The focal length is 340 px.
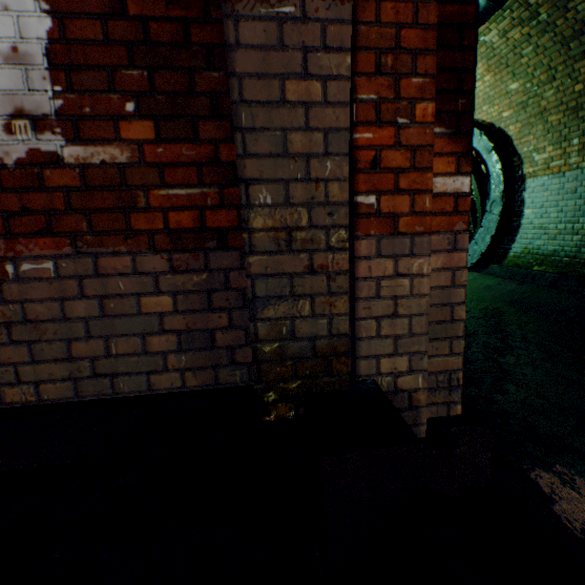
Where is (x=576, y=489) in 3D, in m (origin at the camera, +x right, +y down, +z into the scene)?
(1.60, 1.11, 1.86)

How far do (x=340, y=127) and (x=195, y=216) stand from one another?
0.71 metres

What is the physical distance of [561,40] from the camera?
4.48 m

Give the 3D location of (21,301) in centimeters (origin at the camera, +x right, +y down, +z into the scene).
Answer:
(-115, 4, 149)

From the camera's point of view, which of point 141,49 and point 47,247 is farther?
point 47,247

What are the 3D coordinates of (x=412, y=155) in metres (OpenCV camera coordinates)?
(0.52, -0.59, 1.42)

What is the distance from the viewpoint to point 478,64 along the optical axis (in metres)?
5.79

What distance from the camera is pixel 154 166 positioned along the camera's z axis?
143cm

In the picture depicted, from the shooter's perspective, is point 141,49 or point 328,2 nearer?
point 328,2

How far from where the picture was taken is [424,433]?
5.51 ft

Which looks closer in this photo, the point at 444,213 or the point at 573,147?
the point at 444,213

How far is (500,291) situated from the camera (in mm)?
6199

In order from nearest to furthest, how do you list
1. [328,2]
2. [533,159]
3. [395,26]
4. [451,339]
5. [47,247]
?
[328,2]
[395,26]
[47,247]
[451,339]
[533,159]

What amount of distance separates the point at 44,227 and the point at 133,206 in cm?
37

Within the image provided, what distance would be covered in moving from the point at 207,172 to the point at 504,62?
21.4 feet

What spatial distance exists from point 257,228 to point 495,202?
22.3ft

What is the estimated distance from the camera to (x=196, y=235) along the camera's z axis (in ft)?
4.91

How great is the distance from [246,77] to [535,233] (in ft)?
21.5

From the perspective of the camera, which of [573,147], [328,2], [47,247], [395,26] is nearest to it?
[328,2]

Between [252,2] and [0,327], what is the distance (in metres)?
1.64

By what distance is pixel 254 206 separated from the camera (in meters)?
1.31

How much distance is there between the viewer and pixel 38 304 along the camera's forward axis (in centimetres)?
149

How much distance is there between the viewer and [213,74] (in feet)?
4.53
